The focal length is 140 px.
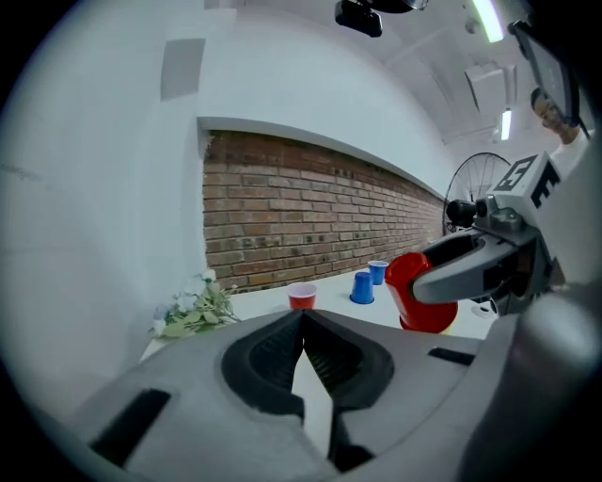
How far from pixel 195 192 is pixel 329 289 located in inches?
24.70

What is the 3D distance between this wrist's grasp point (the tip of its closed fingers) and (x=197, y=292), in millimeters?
284

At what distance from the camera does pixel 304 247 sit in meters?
0.754

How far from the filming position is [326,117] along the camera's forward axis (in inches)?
23.43

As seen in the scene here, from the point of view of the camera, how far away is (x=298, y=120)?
1.754 ft

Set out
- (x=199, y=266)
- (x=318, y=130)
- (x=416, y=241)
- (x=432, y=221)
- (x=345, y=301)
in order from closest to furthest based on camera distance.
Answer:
(x=345, y=301) < (x=199, y=266) < (x=318, y=130) < (x=416, y=241) < (x=432, y=221)

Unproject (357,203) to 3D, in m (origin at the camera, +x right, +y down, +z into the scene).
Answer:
(0.386, -0.256, 0.915)

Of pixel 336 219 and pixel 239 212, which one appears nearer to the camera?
pixel 239 212

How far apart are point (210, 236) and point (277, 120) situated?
580 millimetres

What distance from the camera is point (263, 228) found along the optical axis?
656 mm

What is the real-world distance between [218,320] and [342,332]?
30.5 centimetres

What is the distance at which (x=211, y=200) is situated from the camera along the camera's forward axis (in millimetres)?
547

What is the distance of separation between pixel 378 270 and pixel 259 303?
412 mm

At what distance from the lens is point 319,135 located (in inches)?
23.40

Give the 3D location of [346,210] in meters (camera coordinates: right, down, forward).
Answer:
(0.289, -0.197, 0.871)

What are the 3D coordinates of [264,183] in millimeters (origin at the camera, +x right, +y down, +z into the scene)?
(-176, -280, 644)

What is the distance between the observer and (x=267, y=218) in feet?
2.169

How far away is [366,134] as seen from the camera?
2.383ft

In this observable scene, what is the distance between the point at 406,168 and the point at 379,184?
1.063ft

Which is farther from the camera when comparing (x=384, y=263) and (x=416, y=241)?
(x=416, y=241)

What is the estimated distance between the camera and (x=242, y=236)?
61.5 cm

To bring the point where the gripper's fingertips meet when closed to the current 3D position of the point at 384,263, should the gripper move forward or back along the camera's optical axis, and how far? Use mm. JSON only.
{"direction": "forward", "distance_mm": 379}

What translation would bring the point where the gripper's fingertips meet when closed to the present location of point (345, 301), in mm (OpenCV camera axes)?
(119, 121, 270)

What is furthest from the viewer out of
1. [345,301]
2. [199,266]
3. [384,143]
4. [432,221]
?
[432,221]

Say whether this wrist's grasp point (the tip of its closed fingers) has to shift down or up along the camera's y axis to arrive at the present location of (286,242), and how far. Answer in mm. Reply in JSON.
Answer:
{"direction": "up", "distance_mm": 47}

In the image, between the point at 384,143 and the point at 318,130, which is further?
the point at 384,143

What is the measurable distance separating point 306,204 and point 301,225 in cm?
11.6
